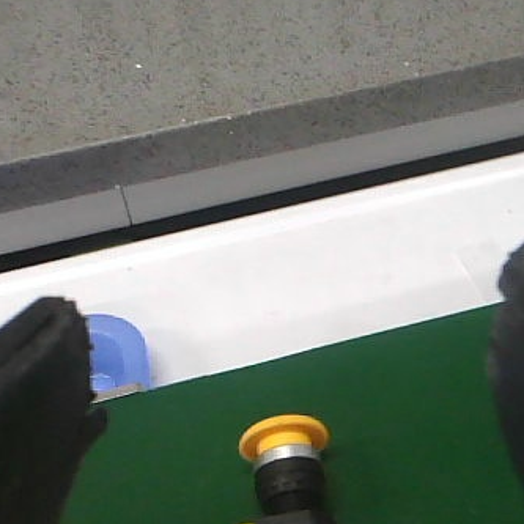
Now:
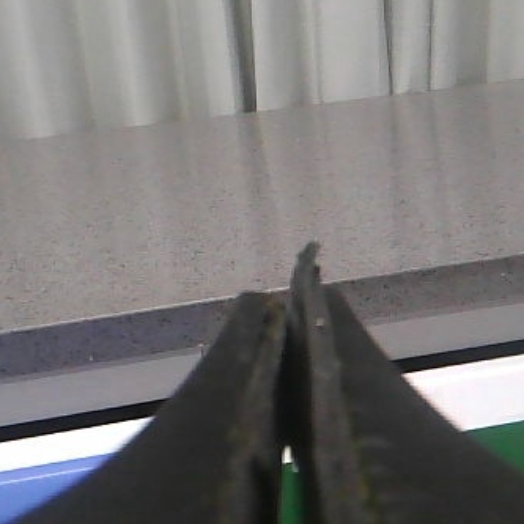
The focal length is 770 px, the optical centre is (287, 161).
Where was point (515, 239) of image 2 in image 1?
[489, 37]
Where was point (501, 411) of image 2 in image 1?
[462, 239]
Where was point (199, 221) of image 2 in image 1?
[100, 5]
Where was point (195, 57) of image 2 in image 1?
out of view
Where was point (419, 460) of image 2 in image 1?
on the gripper
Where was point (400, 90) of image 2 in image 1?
out of view
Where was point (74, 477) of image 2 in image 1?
out of view
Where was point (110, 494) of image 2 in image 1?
on the gripper
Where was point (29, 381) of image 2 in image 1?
out of view
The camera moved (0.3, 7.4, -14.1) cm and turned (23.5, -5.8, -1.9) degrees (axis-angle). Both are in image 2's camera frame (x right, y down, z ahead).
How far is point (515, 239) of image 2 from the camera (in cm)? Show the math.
In image 1: (489, 37)
Lens distortion: small
Without the rotation = (489, 37) rotated by (-23.5, 5.8, 1.9) degrees = (580, 368)
Disparity in y = 368 - 239 = 129 px
Pixels from centre = 368 - 161 = 207 px
Depth = (focal length * move down - pixels from centre * move ahead) / disparity = (770 * 7.4 - 207 * (-14.1)) / 129 = (5698 - (-2918.7)) / 129 = 8616.7 / 129 = 66.8 cm
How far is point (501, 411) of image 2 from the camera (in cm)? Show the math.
In image 1: (462, 239)
Lens distortion: small
Without the rotation = (462, 239) rotated by (-23.5, 5.8, 1.9) degrees = (570, 611)
Disparity in y = 611 - 411 = 200 px
Pixels from centre = 611 - 161 = 450 px
Depth = (focal length * move down - pixels from centre * move ahead) / disparity = (770 * 7.4 - 450 * (-14.1)) / 200 = (5698 - (-6345)) / 200 = 12043 / 200 = 60.2 cm
